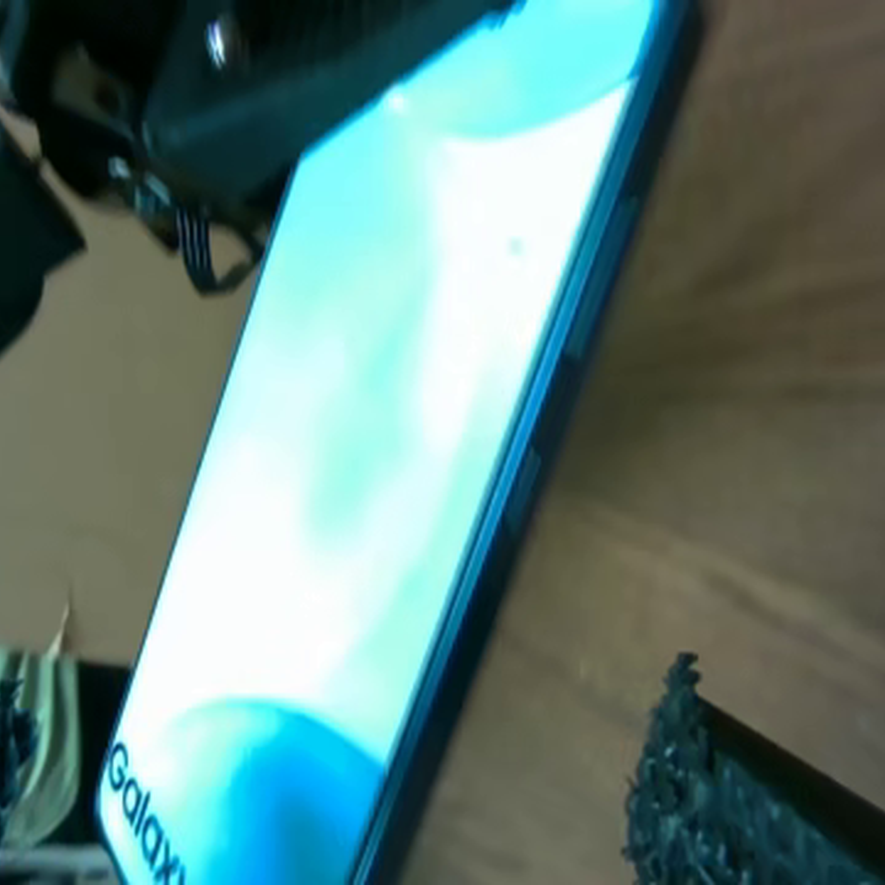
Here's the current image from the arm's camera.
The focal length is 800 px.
the phone near x=394, y=443 left/right from fingers: 0.7 cm to the right
the phone near x=394, y=443 distance along gripper axis: 2.2 cm
